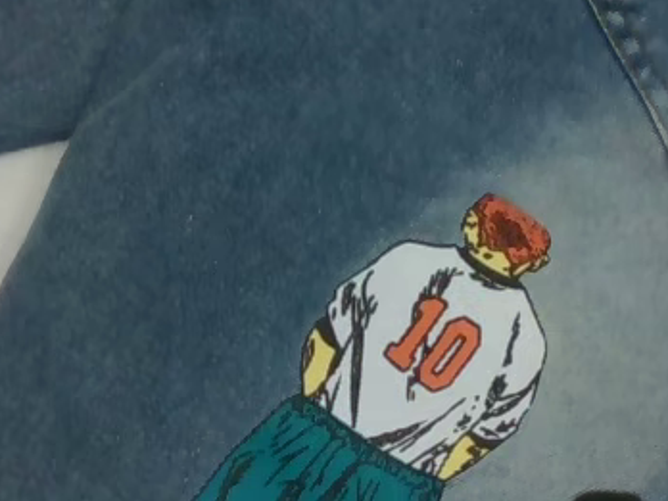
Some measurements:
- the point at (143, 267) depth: 32.4 centimetres
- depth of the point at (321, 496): 31.0 centimetres
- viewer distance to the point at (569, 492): 31.6 centimetres
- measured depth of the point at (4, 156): 34.8 centimetres
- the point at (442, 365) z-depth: 32.3 centimetres
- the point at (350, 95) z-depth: 34.4 centimetres
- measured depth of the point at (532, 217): 33.8 centimetres
